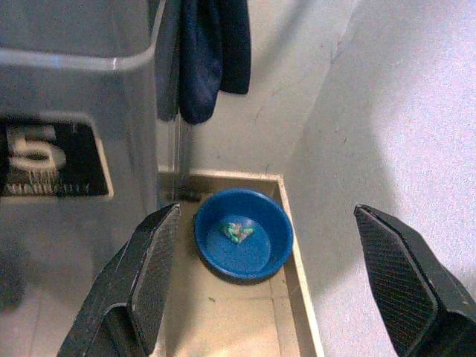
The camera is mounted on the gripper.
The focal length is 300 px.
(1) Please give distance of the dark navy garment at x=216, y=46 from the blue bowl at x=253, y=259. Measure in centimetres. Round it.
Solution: 62 cm
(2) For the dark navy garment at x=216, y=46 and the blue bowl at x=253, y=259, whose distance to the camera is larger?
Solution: The blue bowl
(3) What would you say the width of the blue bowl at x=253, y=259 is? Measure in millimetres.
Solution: 257 mm
